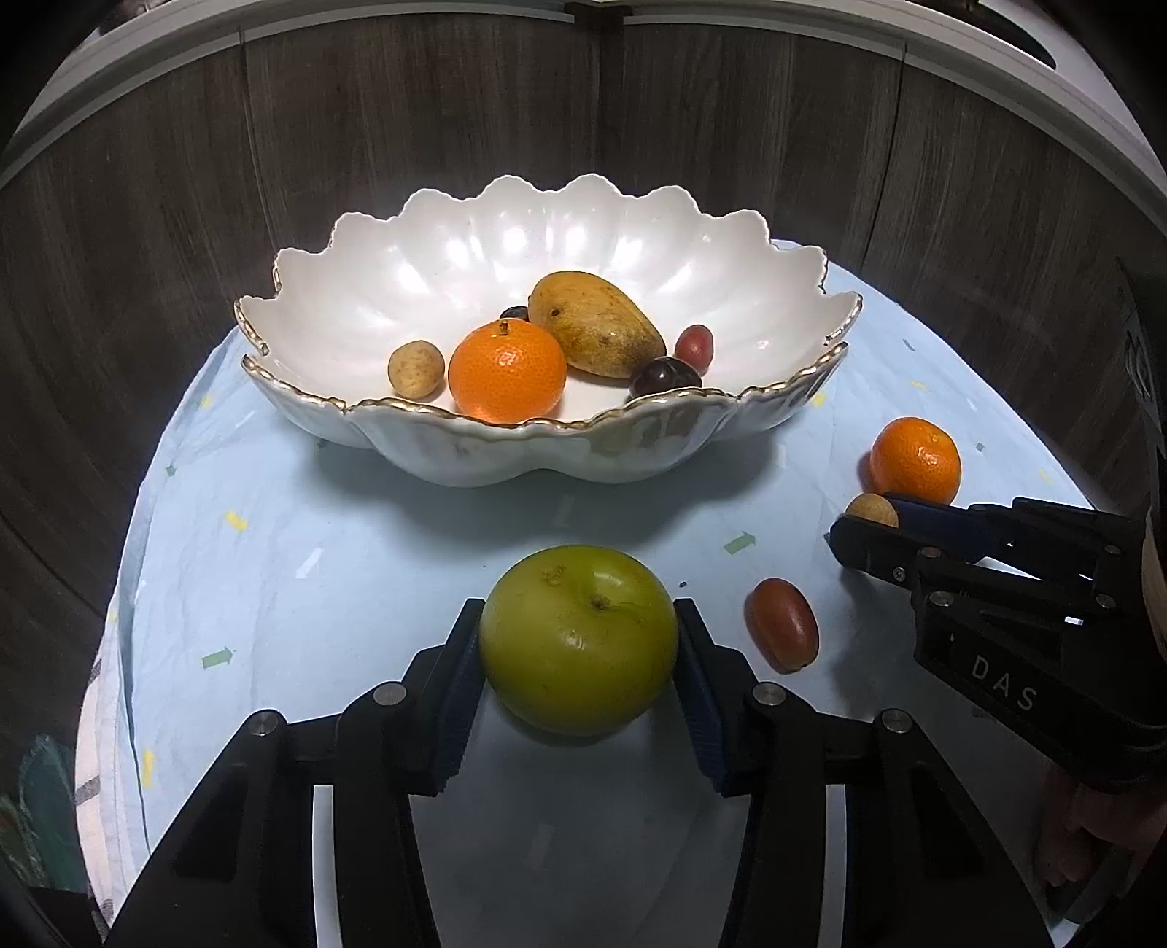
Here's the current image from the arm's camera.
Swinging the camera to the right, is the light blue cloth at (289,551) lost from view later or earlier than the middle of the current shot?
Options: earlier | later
earlier
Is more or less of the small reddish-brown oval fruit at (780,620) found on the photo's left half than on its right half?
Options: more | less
less
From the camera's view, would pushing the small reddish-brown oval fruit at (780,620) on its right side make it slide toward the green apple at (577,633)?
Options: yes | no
yes
